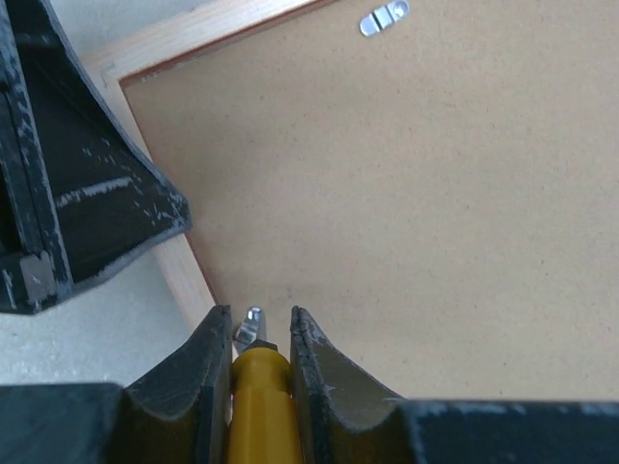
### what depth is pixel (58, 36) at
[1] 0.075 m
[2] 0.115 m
2

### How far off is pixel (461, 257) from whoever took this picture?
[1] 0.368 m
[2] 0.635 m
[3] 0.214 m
3

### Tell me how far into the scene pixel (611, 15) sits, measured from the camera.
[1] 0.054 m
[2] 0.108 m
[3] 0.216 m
3

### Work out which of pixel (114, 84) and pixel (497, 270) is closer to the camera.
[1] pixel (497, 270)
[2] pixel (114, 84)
2

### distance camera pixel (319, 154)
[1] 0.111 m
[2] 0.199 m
2

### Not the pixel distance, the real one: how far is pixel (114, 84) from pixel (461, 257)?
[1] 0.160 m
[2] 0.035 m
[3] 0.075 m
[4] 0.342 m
1

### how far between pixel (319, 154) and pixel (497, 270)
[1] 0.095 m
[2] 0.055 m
1

